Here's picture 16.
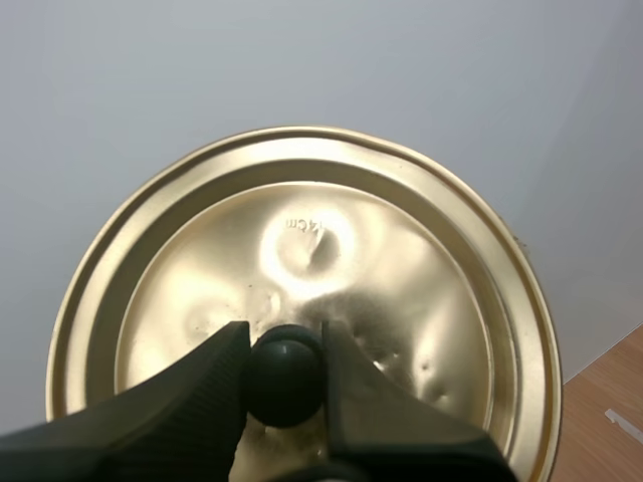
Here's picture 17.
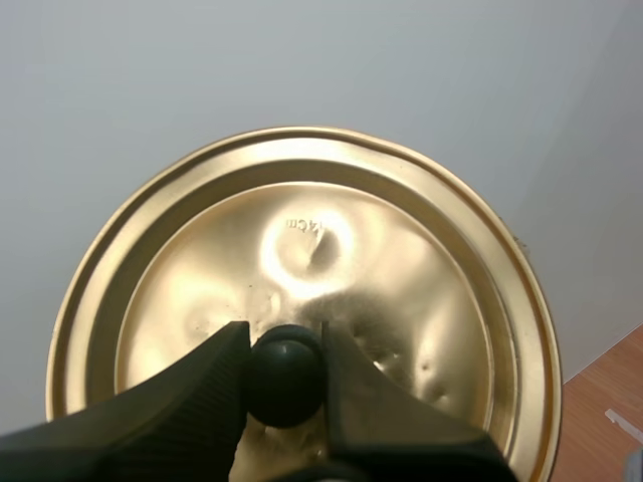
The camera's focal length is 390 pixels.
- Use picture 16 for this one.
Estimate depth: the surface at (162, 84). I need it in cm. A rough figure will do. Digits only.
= 27
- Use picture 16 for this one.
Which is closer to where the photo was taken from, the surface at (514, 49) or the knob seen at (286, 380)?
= knob seen at (286, 380)
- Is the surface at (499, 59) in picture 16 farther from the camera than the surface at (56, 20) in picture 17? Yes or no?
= Yes
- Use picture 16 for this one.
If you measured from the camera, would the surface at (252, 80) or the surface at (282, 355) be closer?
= surface at (282, 355)
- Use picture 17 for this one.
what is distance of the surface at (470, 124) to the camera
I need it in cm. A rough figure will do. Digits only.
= 34
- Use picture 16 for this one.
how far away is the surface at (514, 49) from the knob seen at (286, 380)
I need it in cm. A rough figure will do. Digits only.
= 35
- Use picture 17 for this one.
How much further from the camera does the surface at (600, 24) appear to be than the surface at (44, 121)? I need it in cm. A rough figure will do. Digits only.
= 10
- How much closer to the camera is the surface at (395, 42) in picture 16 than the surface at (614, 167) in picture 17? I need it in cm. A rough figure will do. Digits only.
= 13
